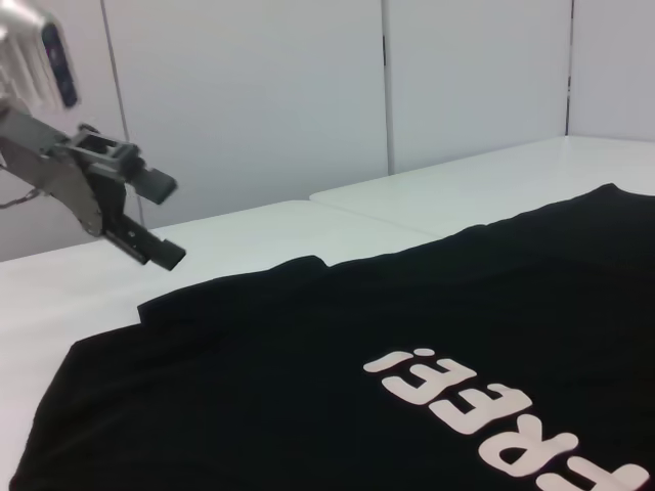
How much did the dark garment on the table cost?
The photo can't tell.
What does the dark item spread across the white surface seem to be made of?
It seems to be made of soft fabric.
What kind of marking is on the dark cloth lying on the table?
Large white lettering
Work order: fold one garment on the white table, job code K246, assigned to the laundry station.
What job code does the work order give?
K246
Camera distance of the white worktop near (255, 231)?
30.0 inches.
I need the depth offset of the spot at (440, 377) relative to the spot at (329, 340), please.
-2.5 inches.
